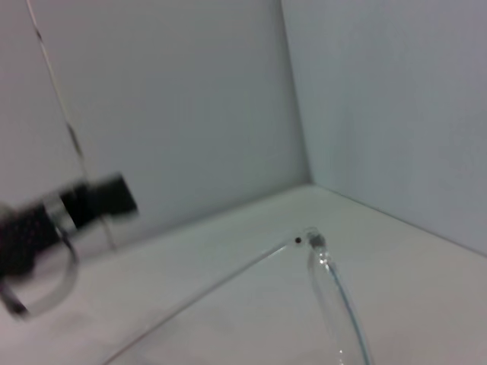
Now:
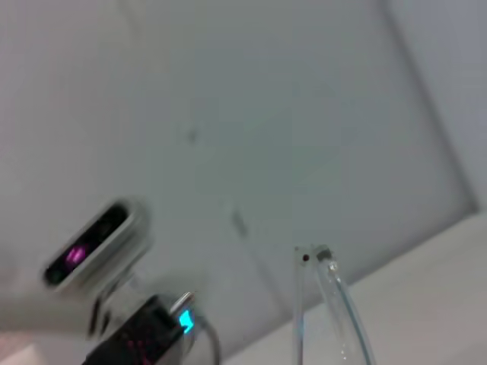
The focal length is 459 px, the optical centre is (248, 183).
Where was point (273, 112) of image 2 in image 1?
[139, 36]
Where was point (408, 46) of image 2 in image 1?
[288, 12]
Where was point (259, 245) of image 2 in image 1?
[93, 175]
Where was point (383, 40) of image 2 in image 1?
out of view
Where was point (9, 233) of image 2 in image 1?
out of view
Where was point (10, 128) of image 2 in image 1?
out of view
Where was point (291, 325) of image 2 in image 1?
[109, 264]
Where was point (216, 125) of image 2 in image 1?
[69, 29]
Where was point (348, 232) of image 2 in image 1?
[189, 181]
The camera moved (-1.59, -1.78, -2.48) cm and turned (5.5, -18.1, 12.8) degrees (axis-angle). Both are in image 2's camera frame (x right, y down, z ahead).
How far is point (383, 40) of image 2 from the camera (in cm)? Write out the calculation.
Match in image 1: out of view, so can't triangulate
Depth ≈ 72.7 cm
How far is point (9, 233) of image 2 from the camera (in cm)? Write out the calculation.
Match in image 1: out of view, so can't triangulate
Depth ≈ 70.5 cm
